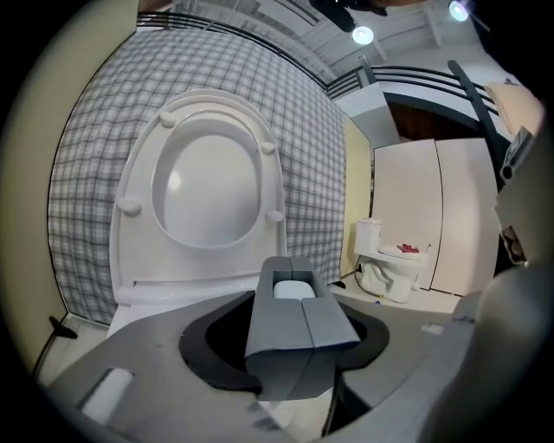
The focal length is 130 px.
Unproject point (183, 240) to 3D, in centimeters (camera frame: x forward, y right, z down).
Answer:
(23.8, -20.4, 3.7)

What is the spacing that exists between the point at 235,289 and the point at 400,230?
183.2 cm

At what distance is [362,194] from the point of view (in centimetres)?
132.5

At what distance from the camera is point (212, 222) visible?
0.28 m

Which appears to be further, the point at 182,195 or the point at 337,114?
the point at 337,114

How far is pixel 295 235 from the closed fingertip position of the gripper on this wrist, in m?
0.63

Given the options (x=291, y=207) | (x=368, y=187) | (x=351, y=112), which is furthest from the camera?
(x=351, y=112)

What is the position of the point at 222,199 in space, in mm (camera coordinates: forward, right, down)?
(298, -137, -58)

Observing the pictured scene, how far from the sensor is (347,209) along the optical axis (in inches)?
44.34

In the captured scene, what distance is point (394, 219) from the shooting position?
1.31 metres

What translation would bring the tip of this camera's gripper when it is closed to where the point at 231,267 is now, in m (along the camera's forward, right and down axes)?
(0.146, -0.109, 0.040)

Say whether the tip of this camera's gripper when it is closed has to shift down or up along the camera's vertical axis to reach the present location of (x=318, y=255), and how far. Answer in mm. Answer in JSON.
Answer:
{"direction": "down", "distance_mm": 177}

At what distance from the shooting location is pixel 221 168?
0.30 metres

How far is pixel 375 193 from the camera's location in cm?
151.4

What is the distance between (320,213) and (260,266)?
67.1 centimetres

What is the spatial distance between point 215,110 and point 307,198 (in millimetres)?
637

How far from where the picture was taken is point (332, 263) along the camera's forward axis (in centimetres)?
103.5

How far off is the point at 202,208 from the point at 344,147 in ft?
4.16

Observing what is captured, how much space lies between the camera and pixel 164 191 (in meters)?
0.22

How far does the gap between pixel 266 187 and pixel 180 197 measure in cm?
19.7

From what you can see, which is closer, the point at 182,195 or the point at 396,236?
the point at 182,195

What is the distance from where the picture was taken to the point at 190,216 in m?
0.25

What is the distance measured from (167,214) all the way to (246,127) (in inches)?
10.79

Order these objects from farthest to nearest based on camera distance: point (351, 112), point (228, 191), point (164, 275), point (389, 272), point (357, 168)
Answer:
point (351, 112), point (357, 168), point (389, 272), point (228, 191), point (164, 275)

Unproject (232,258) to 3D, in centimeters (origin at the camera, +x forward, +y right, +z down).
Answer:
(25.5, -9.7, 7.2)

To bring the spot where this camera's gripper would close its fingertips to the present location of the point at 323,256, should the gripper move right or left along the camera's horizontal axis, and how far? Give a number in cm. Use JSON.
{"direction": "right", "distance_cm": 31.6}

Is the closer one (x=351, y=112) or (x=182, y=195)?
(x=182, y=195)
